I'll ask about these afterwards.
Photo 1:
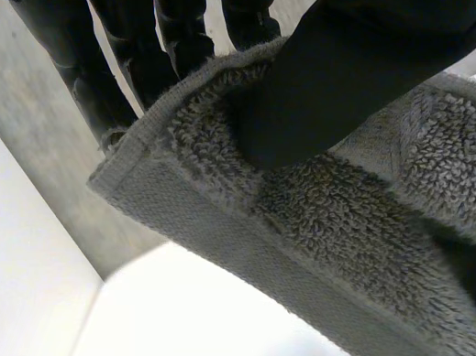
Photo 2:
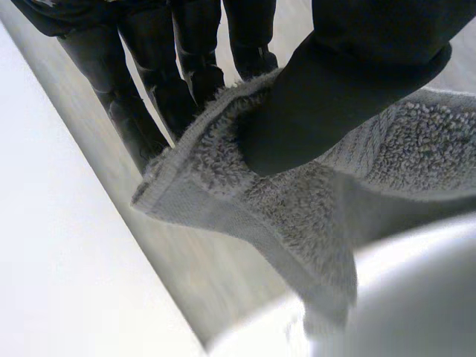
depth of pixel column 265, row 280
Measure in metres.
0.597 m.
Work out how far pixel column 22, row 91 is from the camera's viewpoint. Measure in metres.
0.596 m.
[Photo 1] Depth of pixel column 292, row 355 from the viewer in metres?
0.358 m.
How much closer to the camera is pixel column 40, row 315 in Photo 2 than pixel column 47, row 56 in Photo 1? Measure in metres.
0.188 m.
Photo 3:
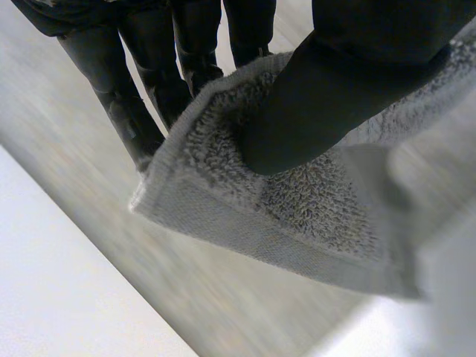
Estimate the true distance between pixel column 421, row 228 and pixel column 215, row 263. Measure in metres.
0.398 m.
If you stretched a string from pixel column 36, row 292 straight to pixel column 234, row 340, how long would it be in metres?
0.363 m.
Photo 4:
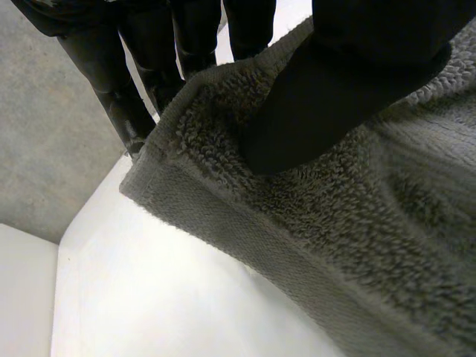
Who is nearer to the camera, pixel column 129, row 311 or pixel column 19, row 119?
Pixel column 129, row 311.
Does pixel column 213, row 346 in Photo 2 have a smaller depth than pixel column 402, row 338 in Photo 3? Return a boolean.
False
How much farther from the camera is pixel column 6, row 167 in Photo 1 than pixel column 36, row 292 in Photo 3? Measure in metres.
0.140 m.
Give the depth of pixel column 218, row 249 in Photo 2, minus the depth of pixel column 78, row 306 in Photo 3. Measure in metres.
0.124 m.
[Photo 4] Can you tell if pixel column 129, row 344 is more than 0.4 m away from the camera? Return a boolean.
False
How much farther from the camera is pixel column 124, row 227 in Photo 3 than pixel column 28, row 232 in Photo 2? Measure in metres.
0.087 m.
